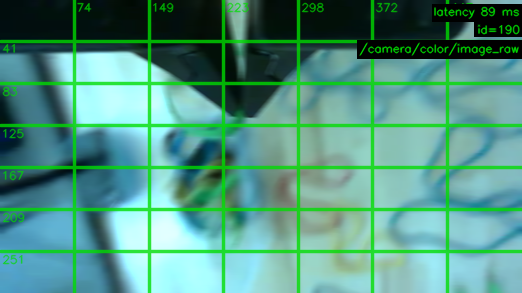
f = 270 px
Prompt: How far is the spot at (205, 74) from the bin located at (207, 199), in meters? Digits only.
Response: 0.242

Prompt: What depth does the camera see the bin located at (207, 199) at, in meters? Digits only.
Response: 0.296

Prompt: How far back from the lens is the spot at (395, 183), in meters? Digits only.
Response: 0.242

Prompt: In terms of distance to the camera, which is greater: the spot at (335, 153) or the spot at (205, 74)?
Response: spot at (335, 153)

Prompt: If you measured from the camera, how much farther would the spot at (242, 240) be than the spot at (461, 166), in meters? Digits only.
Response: 0.121

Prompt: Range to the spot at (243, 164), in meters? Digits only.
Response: 0.286

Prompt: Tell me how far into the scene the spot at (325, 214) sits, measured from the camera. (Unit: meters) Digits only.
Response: 0.279

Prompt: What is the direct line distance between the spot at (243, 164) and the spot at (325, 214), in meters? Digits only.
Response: 0.101

